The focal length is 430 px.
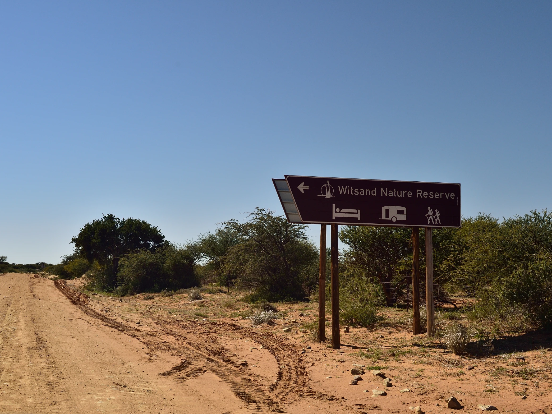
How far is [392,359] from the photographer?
9207 millimetres

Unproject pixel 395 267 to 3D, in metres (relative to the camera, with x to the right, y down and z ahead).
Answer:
(5.52, 2.82, 20.17)

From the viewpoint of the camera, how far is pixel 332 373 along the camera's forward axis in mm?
8633

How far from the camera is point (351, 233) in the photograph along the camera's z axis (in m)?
21.7

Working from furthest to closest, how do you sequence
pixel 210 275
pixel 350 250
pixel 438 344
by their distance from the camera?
pixel 210 275 → pixel 350 250 → pixel 438 344

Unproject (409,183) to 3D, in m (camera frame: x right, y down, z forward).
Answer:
(3.34, -0.58, 10.92)

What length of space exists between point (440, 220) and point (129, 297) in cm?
2820

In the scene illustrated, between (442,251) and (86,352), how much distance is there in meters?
15.8

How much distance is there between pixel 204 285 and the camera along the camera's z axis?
128 ft

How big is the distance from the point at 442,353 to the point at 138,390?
20.4 ft

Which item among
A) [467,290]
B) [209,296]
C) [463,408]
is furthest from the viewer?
[209,296]

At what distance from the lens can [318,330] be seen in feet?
38.1

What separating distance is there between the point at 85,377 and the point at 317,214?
6.09 meters

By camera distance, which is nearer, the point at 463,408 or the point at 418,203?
the point at 463,408

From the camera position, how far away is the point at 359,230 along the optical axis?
2137 cm

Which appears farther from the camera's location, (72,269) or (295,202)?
(72,269)

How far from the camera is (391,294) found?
62.4 feet

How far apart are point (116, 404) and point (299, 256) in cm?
1839

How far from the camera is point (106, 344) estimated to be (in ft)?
37.6

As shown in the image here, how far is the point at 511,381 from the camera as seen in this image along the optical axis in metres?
6.99

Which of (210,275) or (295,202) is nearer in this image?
(295,202)

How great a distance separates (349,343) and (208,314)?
929 cm

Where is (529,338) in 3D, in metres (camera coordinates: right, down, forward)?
(5.78, 3.00, 9.98)
